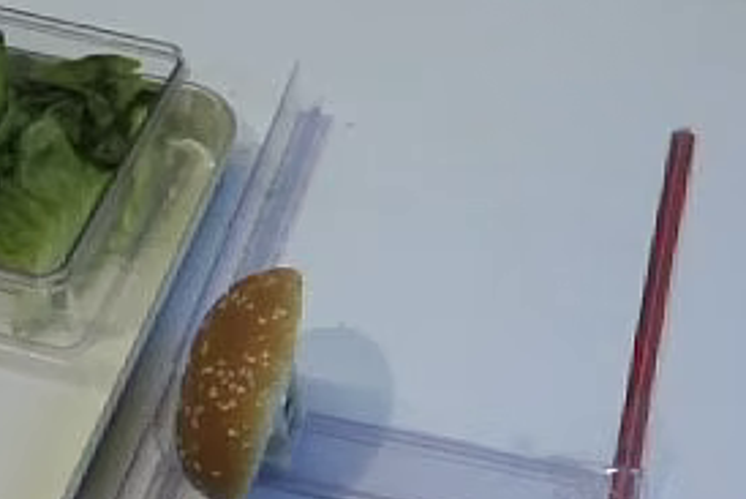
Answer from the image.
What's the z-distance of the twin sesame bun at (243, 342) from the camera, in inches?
Close to 16.9 in.
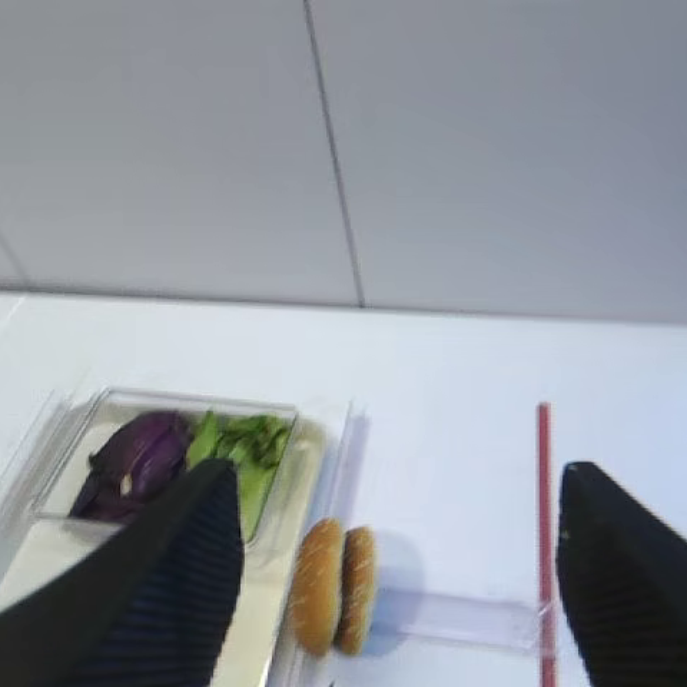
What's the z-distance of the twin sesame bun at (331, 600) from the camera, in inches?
Close to 17.5 in.
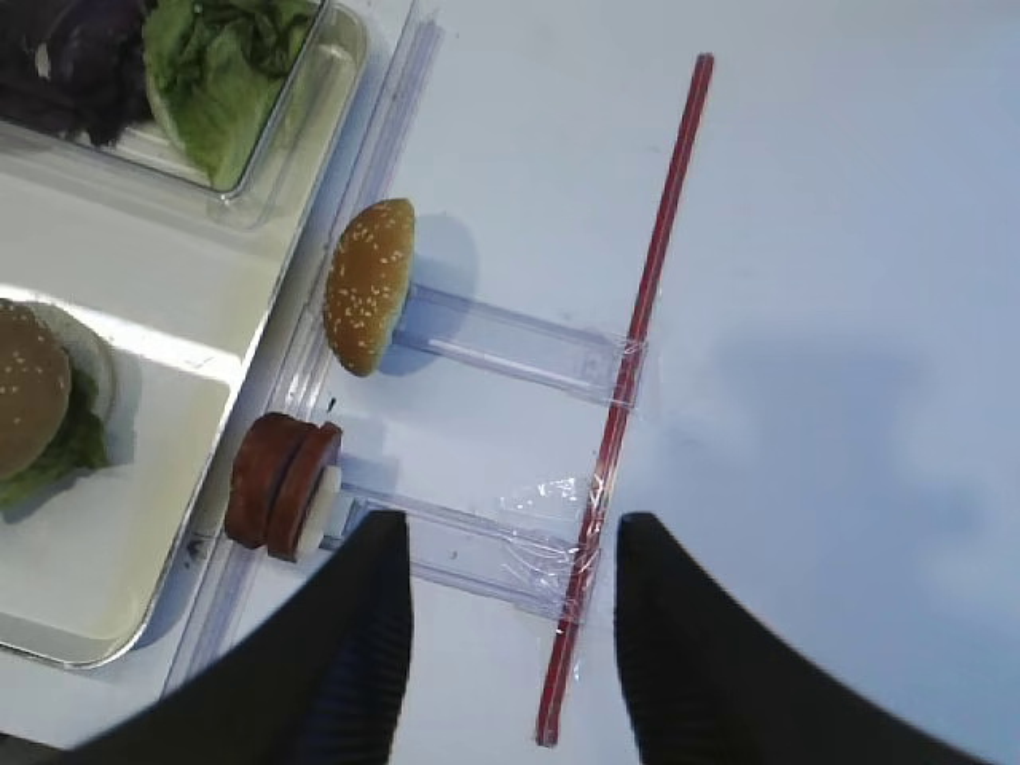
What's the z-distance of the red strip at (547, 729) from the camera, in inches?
Close to 15.0 in.
